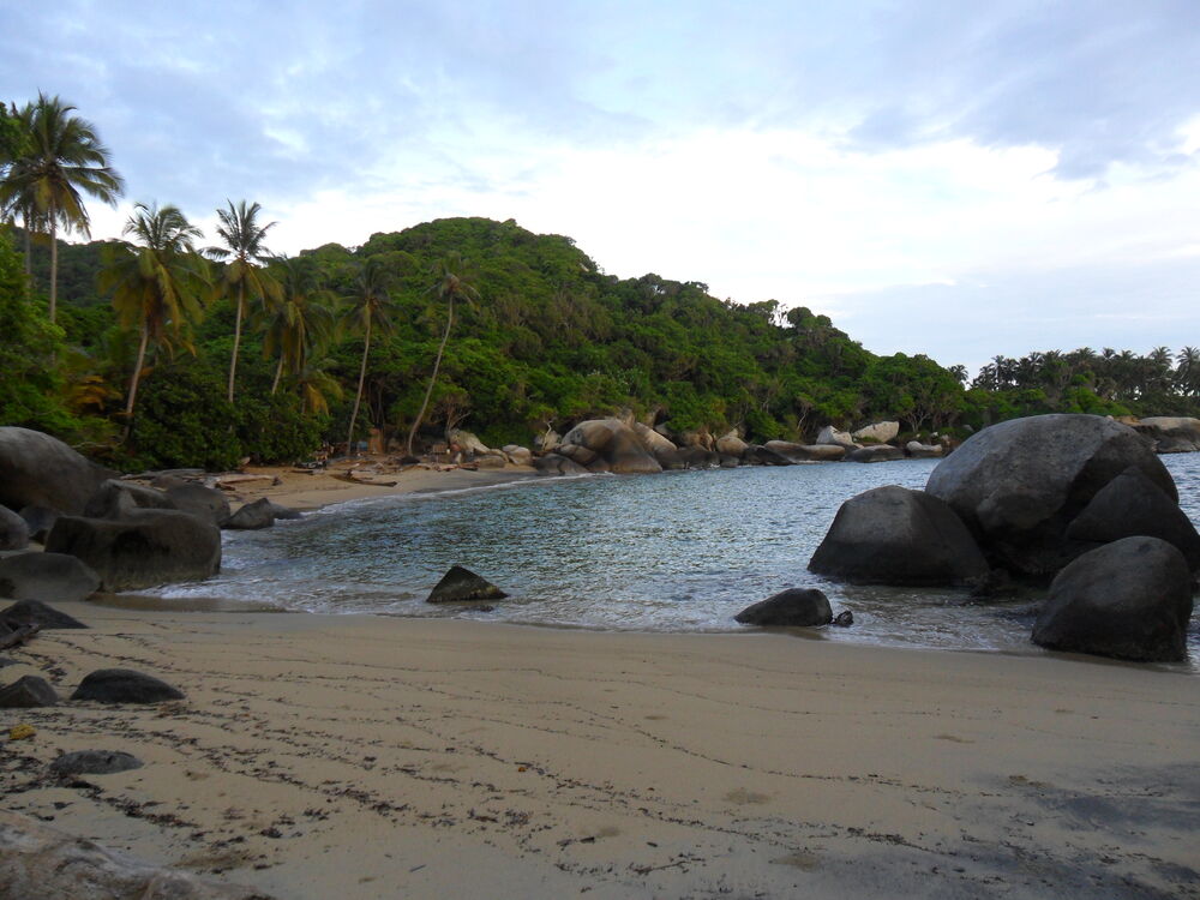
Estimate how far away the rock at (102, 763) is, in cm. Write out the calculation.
Opposite edges: (50, 767), (142, 761)
Actual size: about 44.2 cm
Size in the image = sqrt((142 - 50)^2 + (767 - 761)^2) = 92 px
Focal length: about 940 px
Distance = focal length * actual size / size in the image = 940 * 44.2 / 92 = 451.6 cm
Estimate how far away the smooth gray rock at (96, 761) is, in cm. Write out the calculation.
Opposite edges: (50, 767), (142, 761)
Actual size: about 44.2 cm
Size in the image = sqrt((142 - 50)^2 + (767 - 761)^2) = 92 px
Distance = focal length * actual size / size in the image = 940 * 44.2 / 92 = 451.6 cm
